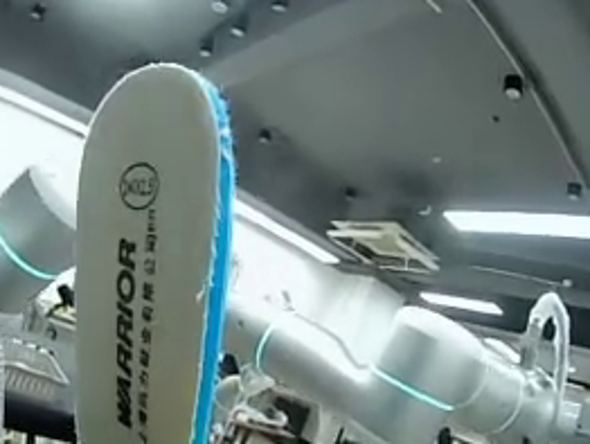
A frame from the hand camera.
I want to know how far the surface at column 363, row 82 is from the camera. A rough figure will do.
4.0 m
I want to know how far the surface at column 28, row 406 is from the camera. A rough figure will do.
1.1 m
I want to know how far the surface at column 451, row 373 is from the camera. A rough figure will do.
0.5 m
